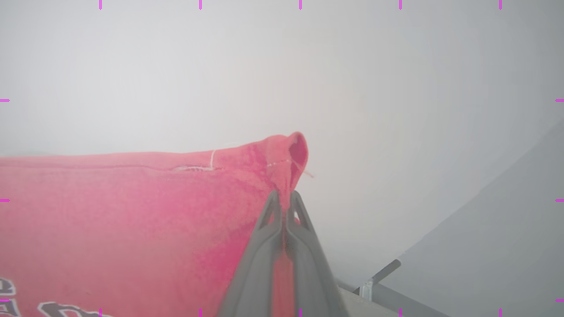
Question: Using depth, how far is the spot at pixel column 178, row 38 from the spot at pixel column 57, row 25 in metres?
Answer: approximately 0.26 metres

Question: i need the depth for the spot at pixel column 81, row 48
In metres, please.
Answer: approximately 0.40 metres

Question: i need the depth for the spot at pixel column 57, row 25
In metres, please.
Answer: approximately 0.38 metres

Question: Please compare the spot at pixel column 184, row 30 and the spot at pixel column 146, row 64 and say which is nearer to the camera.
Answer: the spot at pixel column 184, row 30

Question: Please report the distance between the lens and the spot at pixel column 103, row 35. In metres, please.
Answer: approximately 0.37 metres

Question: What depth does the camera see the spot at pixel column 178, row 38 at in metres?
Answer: approximately 0.35 metres

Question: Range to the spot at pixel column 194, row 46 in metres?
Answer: approximately 0.35 metres

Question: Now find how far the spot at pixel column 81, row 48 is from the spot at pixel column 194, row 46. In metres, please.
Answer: approximately 0.24 metres

